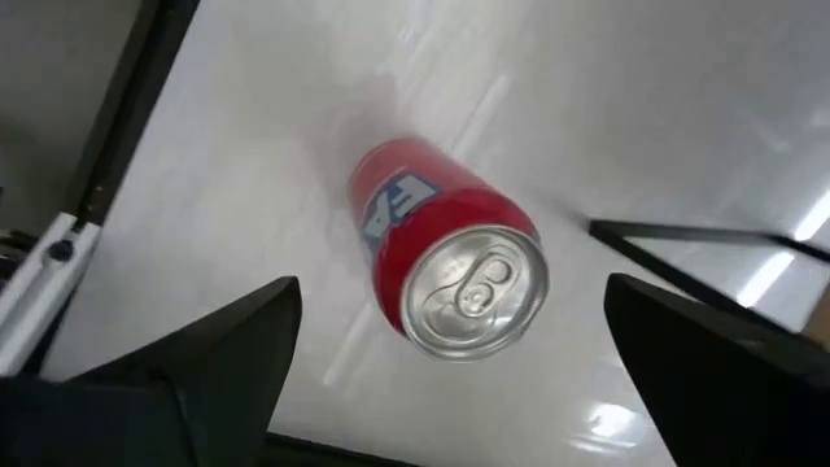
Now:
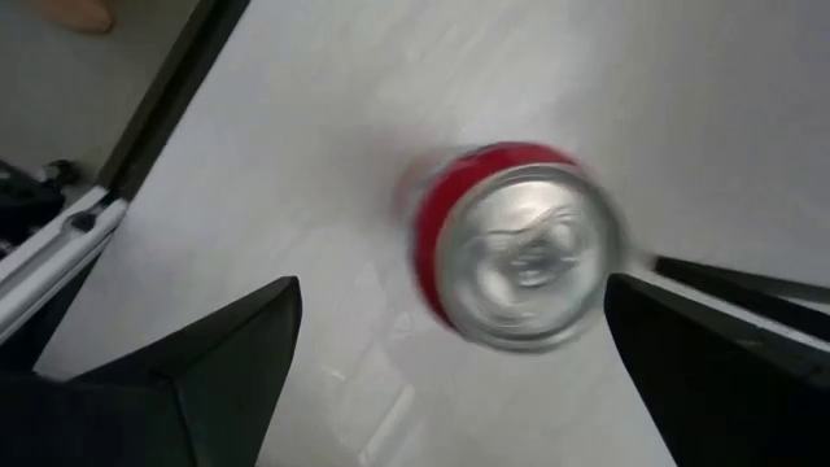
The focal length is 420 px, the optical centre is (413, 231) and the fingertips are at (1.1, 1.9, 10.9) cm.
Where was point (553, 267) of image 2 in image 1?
[491, 297]
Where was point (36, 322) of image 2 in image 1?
[36, 344]
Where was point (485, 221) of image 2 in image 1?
[430, 282]
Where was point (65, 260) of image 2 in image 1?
[56, 292]
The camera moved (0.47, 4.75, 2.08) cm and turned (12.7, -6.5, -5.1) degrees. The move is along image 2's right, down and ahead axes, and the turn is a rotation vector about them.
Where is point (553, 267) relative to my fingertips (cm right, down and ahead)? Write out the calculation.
Match in image 1: (491, 297)
Lens distortion: small
Corrected for the turn = (491, 297) rotated by (-12.7, 6.5, 5.1) degrees = (537, 411)
Parallax in y = 411 − 267 = 144 px
Pixels from centre = 411 − 231 = 180 px
Depth = (focal length × move down − pixels from centre × move ahead) / parallax = (420 × 4.75 − 180 × 2.08) / 144 = (1995 − 374.4) / 144 = 1620.6 / 144 = 11.3 cm
Right of the camera = (x − centre x) × depth / focal length = (553 − 413) × 11.3 / 420 = 3.8 cm
Down from the camera = (y − centre y) × depth / focal length = (267 − 231) × 11.3 / 420 = 1.0 cm
From the fingertips = (right, down, depth) − fingertips = (3.8, 1.0, 11.3) − (1.1, 1.9, 10.9) = (2.7, -0.9, 0.4) cm
Would closing now pinch that exact spot? maybe
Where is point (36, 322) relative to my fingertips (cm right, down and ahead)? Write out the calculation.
Match in image 1: (36, 344)
Lens distortion: small
Corrected for the turn = (36, 344) rotated by (-12.7, 6.5, 5.1) degrees = (79, 403)
Parallax in y = 403 − 322 = 81 px
Pixels from centre = 403 − 231 = 172 px
Depth = (focal length × move down − pixels from centre × move ahead) / parallax = (420 × 4.75 − 172 × 2.08) / 81 = (1995 − 357.76) / 81 = 1637.24 / 81 = 20.2 cm
Right of the camera ≈ -18.4 cm
Down from the camera ≈ 4.4 cm
From the fingertips = (right, down, depth) − fingertips = (-18.4, 4.4, 20.2) − (1.1, 1.9, 10.9) = (-19.5, 2.5, 9.3) cm
Would closing now pinch that exact spot? no
